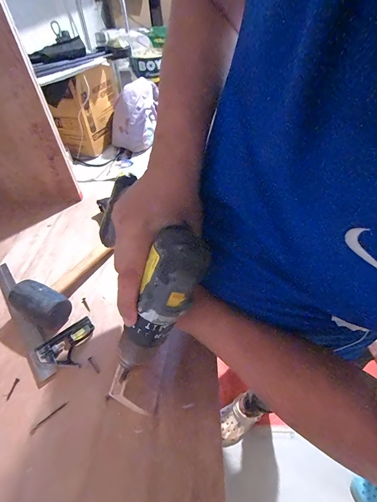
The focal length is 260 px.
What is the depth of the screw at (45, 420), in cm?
37.0
